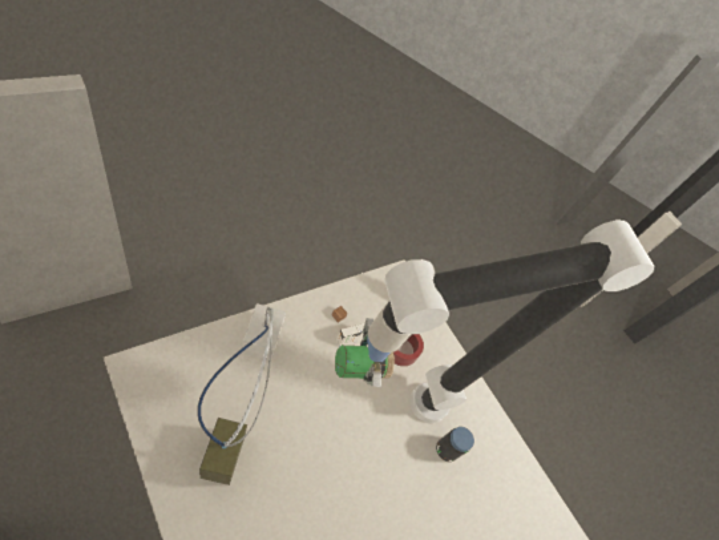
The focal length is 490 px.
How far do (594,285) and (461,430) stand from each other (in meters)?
0.557

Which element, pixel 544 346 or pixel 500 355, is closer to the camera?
pixel 500 355

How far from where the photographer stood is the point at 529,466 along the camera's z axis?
1339 millimetres

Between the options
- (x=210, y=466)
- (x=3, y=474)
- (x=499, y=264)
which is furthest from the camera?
(x=3, y=474)

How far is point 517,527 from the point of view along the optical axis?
123.5cm

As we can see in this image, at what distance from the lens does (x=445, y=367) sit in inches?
49.47

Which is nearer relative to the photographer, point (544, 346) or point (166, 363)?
point (166, 363)

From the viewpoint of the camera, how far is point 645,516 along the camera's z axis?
2221mm

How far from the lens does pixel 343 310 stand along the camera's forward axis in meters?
1.444

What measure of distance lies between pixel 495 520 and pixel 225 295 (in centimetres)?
157.6

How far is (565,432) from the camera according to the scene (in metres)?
2.372

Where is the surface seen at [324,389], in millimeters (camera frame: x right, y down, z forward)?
(-94, 323, 1323)

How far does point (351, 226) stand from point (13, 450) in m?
1.812

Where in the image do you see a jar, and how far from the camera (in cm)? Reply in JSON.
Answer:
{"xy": [455, 443], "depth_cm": 120.9}

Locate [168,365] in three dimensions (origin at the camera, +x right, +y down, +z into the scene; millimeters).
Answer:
(-489, 243, 1257)

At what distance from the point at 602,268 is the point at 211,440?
87.5 centimetres

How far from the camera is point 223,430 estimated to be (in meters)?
1.110

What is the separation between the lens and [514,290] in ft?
2.602
